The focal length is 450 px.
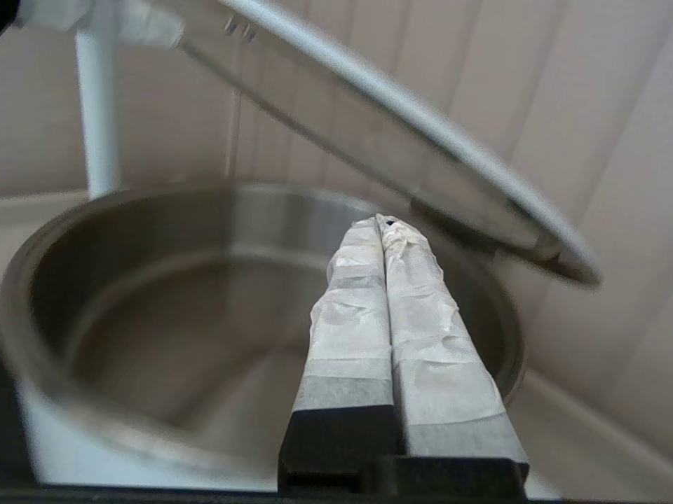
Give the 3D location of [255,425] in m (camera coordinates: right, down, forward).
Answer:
(-0.054, 0.116, 0.300)

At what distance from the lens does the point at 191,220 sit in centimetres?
42.3

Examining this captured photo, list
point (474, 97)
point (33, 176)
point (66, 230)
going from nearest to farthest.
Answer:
point (66, 230), point (474, 97), point (33, 176)

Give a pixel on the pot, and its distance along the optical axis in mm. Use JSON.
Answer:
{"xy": [125, 280], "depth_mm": 383}

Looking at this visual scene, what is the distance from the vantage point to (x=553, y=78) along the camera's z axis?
367 millimetres

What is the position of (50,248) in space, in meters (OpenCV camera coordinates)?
(-0.184, -0.002, 0.292)

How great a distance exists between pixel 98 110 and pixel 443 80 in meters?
0.351

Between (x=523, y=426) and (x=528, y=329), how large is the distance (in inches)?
3.38

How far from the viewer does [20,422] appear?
0.288 m

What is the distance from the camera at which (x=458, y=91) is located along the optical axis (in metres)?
0.434

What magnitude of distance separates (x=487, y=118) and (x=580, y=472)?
0.312 meters

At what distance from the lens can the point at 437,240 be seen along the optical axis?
408 millimetres

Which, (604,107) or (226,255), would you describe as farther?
(226,255)

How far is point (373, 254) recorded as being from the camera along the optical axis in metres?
0.118

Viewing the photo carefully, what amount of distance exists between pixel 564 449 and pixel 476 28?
1.245 ft

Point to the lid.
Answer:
(385, 132)

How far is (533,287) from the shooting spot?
403 mm

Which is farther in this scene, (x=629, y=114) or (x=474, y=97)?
(x=474, y=97)

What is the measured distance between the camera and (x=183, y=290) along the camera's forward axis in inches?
16.12
